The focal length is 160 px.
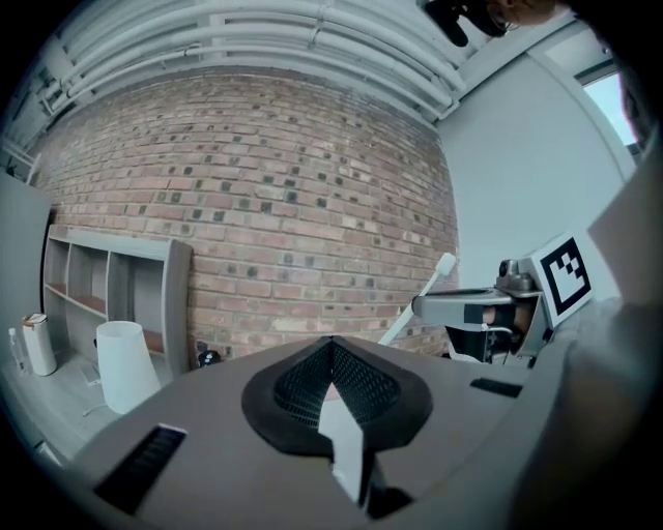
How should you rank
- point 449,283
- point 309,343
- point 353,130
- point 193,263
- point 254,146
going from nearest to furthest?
point 309,343, point 193,263, point 254,146, point 353,130, point 449,283

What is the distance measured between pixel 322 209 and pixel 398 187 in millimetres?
439

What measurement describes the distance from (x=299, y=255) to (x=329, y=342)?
0.47 metres

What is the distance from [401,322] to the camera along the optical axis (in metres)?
0.17

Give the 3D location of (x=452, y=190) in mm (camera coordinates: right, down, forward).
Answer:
(871, -524, 896)

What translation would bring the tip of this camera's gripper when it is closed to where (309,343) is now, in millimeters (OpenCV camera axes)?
(-22, -2, -15)

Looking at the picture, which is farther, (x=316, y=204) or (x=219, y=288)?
(x=316, y=204)

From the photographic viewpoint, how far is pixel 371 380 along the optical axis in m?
0.06

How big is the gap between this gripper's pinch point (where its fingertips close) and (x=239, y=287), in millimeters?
479

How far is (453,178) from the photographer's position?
35.14 inches

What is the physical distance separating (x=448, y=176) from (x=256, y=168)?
123.8cm

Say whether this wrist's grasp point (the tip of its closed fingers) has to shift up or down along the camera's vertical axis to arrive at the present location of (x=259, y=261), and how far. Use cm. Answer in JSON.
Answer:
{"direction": "up", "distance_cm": 6.2}

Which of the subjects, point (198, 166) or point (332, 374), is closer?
point (332, 374)

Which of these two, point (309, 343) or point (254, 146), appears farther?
point (254, 146)

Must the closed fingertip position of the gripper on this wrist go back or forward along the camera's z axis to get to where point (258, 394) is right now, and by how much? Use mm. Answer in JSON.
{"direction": "back", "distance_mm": 67}

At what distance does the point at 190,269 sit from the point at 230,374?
566 millimetres

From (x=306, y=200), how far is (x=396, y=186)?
475 mm

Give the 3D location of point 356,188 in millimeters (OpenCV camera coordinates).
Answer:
(114, -328, 638)

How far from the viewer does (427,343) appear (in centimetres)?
71.9

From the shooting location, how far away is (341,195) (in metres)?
0.61

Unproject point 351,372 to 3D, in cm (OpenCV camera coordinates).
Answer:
(1.2, 6.1, 7.7)

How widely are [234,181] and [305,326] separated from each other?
0.59 meters

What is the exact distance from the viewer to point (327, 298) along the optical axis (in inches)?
22.31

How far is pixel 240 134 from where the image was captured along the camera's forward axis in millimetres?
491

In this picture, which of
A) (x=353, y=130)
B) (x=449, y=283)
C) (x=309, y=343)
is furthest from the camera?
(x=449, y=283)

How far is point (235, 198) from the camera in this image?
0.48 m

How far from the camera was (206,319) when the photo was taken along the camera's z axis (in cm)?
43.0
